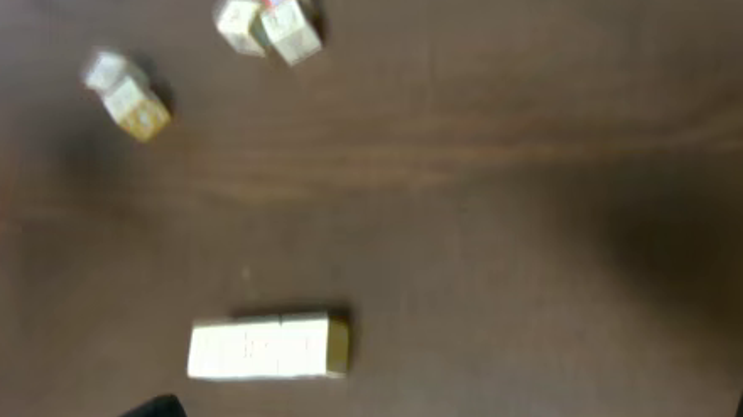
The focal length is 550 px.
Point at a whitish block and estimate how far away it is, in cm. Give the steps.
Pixel: (282, 345)
Edges: (190, 351), (349, 343)
Span in pixels = sqrt((349 - 190)**2 + (351 - 343)**2) = 159 px
True span ~ 9.6 cm
Depth = focal length * true span / span in pixels = 550 * 9.6 / 159 = 33.2 cm
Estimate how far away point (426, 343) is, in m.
0.32
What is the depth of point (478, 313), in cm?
32.2
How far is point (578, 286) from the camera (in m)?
0.31
